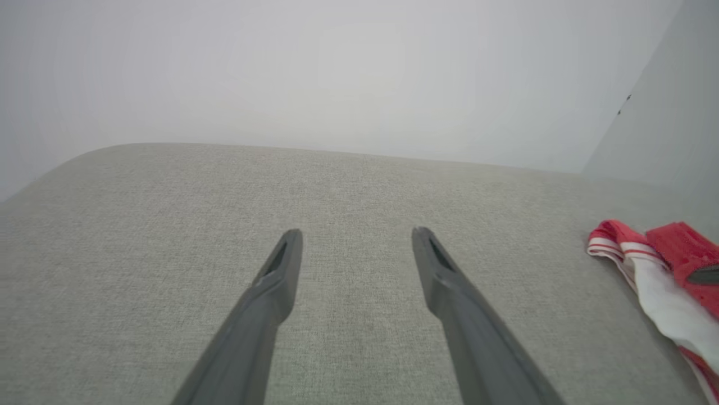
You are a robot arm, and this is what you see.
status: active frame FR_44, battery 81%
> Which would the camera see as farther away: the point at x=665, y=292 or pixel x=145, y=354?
point at x=665, y=292
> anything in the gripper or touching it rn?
No, the fingers are open with nothing between them, and nothing is seen touching them.
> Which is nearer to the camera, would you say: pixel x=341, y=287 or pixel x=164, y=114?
pixel x=341, y=287
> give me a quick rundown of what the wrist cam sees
A mostly bare grey textured surface with a plain white wall behind it and a paler grey-white side wall on the right. Some red and white fabric lies at the right edge, partly out of frame. Two dark grey gripper fingers reach in from the bottom.
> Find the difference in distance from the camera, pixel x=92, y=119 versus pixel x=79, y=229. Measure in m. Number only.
0.279
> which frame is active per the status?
The active frame is FR_44.
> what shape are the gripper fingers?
They're long and narrow, tapering to rounded tips.
